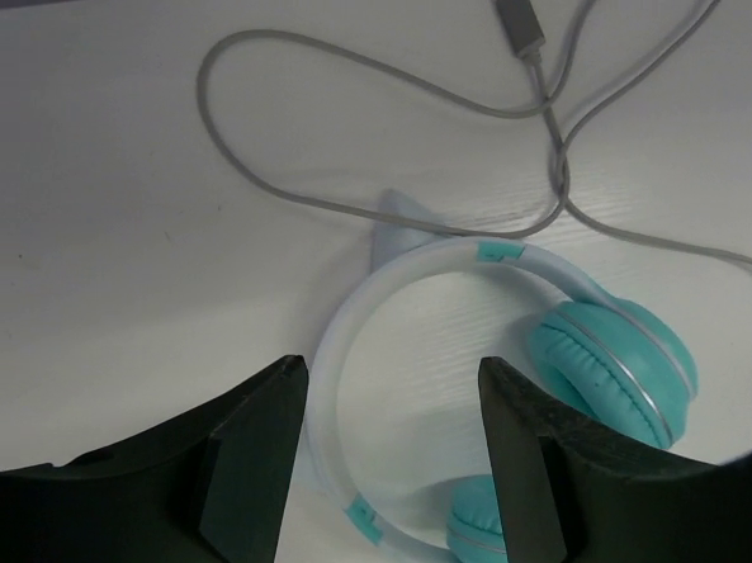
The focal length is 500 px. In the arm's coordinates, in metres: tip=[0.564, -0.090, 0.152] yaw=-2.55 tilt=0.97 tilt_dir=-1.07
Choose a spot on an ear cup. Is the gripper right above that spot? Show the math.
Ear cup: at (474, 525)
Spot straight below the gripper: (370, 358)
Gap right in the picture ~ 0.045 m
Gap up in the picture ~ -0.076 m
Picture right, in the arm's axes = (cos(yaw), sin(yaw)) = (cos(-2.55), sin(-2.55)) = (-0.830, -0.558)
Picture up, in the arm's axes = (-sin(yaw), cos(yaw)) = (0.558, -0.830)
Move = gap right * picture right + gap up * picture up = 0.045 * (-0.830, -0.558) + (-0.076) * (0.558, -0.830) = (-0.080, 0.038) m
New position = tip + move = (0.564, -0.090) + (-0.080, 0.038) = (0.484, -0.052) m
Distance to move = sqrt((-0.080)**2 + 0.038**2) = 0.089 m
Lined up (within 0.02 m)? 0.089 >= 0.02, so no
